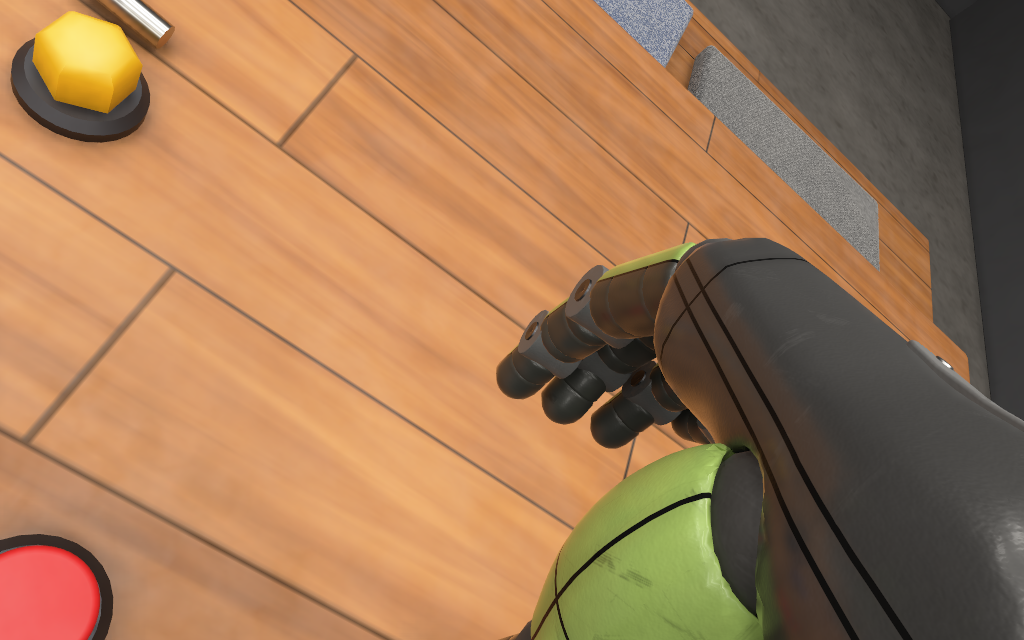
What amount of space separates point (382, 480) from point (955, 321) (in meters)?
3.178

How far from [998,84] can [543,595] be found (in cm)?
492.8

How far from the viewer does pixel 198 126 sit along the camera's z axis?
1.656 feet

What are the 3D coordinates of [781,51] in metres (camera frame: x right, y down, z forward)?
(1.124, -1.120, 3.057)

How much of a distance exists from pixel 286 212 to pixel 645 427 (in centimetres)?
37.7

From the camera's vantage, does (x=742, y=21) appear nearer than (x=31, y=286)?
No

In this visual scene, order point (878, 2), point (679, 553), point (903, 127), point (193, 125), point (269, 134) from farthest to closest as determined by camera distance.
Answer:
point (878, 2), point (903, 127), point (269, 134), point (193, 125), point (679, 553)

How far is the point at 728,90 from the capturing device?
1.439 meters

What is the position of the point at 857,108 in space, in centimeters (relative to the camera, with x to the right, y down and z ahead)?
(155.6, -95.2, 330.0)

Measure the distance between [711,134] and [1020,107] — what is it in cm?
383.3

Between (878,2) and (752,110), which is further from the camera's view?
(878,2)

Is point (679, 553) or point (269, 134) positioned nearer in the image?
point (679, 553)

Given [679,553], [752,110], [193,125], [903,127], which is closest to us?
[679,553]

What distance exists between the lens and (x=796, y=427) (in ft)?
0.297

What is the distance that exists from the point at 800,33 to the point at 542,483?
3.287 meters

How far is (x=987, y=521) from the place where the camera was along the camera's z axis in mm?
69

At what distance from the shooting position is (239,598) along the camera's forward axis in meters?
0.407

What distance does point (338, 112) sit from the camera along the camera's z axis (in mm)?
580

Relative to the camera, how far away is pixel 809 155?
5.039 feet

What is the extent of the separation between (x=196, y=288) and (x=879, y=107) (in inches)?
145.97

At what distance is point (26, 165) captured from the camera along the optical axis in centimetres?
43.0

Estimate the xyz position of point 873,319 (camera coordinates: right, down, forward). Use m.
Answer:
(0.054, 0.000, 0.110)

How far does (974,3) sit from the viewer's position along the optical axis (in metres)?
4.698
